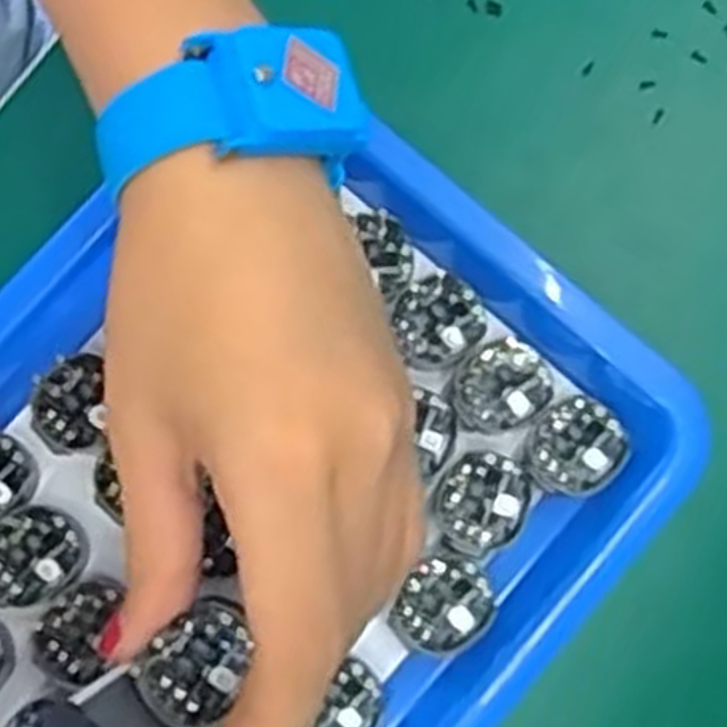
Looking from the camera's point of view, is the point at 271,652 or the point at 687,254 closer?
the point at 271,652

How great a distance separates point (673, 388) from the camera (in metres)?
0.326

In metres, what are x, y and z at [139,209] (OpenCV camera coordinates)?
(-0.049, -0.034, 0.263)

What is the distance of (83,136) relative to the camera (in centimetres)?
37.3

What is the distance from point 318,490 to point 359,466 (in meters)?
0.011

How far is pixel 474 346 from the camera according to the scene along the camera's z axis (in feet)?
1.124

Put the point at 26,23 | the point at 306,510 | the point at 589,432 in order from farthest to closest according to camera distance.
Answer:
the point at 26,23, the point at 589,432, the point at 306,510

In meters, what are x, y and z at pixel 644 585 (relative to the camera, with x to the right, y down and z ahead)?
(0.078, 0.061, 0.339)

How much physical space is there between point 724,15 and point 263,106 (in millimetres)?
182

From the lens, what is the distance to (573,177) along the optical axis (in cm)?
36.1

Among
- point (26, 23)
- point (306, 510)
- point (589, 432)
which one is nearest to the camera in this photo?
point (306, 510)

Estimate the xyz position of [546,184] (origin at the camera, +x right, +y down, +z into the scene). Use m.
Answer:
(0.055, -0.054, 0.361)

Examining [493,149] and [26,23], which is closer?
[493,149]

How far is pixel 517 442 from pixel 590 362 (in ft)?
0.099

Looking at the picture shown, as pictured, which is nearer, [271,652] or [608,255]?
[271,652]

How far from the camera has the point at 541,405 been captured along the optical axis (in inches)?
13.46

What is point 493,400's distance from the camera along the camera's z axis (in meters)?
0.341

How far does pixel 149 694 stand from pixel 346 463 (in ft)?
0.269

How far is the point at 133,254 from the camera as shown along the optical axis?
0.262m

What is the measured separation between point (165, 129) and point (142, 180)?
0.040 ft

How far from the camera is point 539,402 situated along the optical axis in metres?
0.342

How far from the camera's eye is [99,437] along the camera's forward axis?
13.33 inches

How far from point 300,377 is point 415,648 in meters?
0.121
